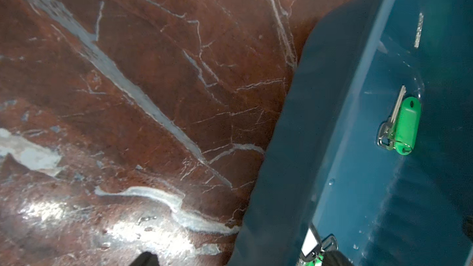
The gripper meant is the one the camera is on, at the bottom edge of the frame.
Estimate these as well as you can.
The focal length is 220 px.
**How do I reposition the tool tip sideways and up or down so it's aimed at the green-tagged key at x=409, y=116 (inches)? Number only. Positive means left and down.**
-5.9, -0.6

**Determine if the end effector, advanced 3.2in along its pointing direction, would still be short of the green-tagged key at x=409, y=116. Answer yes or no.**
yes

